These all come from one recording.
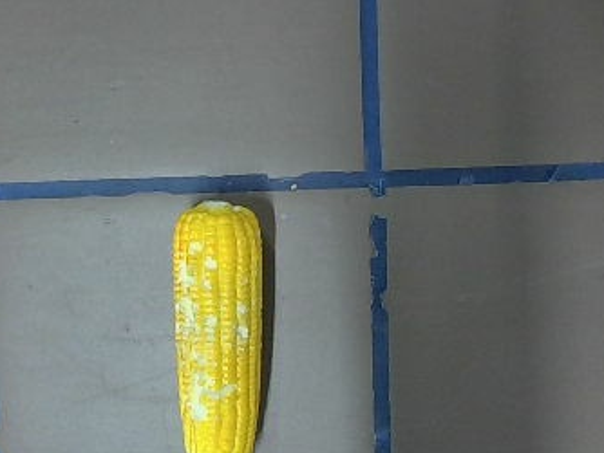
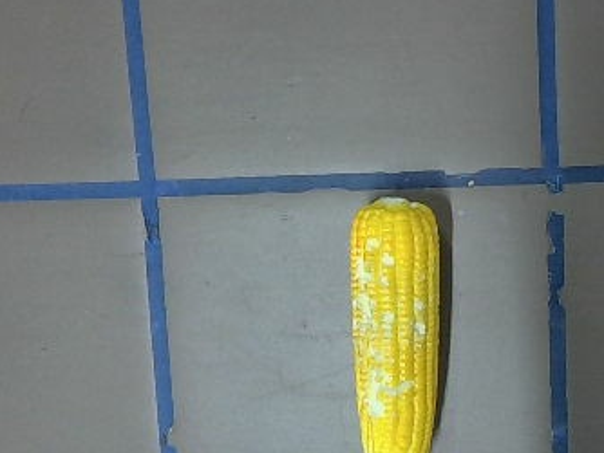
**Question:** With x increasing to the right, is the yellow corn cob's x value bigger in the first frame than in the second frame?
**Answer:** no

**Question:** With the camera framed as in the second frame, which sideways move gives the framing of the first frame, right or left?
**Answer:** right

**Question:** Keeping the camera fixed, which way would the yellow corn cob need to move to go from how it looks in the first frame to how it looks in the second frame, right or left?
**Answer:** right

